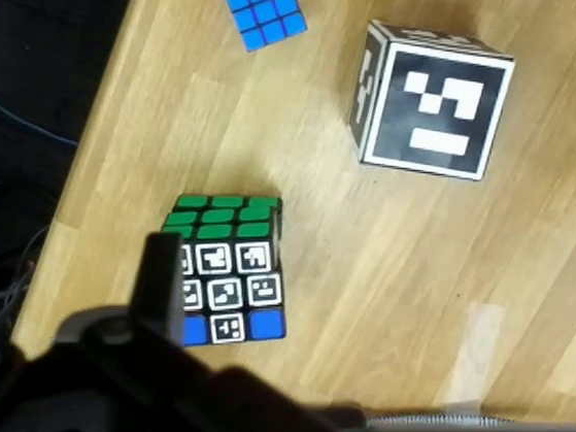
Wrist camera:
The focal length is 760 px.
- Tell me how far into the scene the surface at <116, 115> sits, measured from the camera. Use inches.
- around 15.0 in
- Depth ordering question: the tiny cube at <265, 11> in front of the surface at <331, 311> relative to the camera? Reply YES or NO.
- YES
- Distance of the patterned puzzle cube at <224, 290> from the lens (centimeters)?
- around 35.4 cm
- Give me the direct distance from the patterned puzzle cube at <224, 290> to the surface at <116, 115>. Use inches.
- around 4.2 in
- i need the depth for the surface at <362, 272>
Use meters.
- around 0.419 m
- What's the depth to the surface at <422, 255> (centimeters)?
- around 41.5 cm
